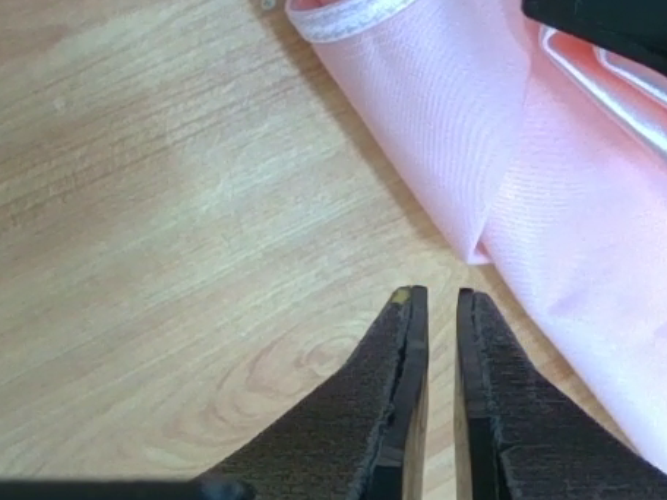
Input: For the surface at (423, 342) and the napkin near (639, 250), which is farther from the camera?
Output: the napkin near (639, 250)
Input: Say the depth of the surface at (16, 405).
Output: roughly 8.2 inches
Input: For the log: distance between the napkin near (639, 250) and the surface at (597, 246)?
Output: roughly 0.6 inches
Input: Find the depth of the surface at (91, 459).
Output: roughly 8.6 inches
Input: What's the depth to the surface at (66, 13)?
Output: roughly 7.5 inches
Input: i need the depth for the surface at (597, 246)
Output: roughly 9.8 inches
